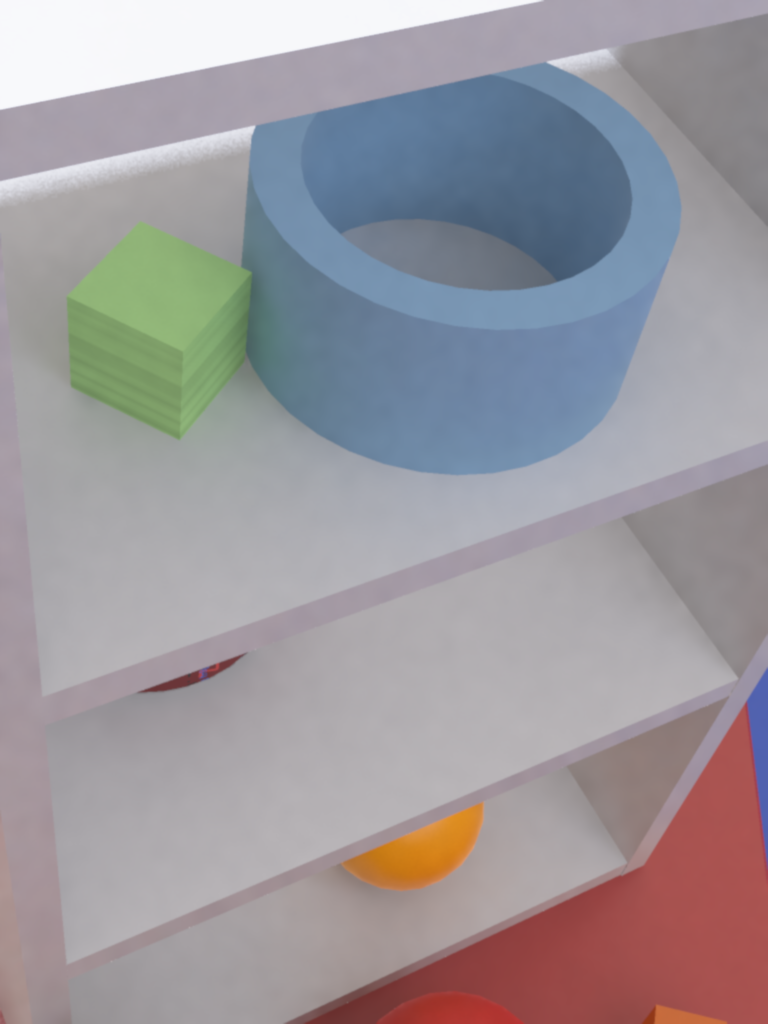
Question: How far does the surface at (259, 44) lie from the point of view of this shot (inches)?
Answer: around 8.1 in

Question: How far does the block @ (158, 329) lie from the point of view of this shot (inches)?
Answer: around 12.8 in

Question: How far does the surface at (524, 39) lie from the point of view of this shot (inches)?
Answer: around 8.8 in

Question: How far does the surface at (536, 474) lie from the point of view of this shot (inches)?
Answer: around 13.9 in

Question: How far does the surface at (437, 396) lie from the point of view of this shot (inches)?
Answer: around 13.0 in

